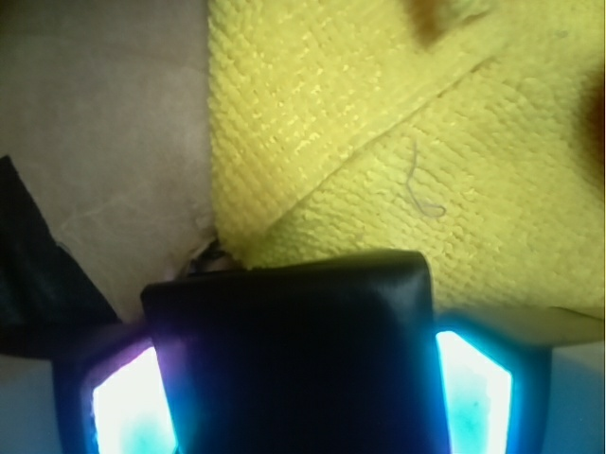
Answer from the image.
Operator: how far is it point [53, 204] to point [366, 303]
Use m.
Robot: roughly 0.066 m
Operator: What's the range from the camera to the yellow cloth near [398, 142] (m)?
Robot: roughly 0.056 m
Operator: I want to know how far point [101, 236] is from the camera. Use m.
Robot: roughly 0.063 m
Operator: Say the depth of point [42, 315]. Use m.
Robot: roughly 0.062 m
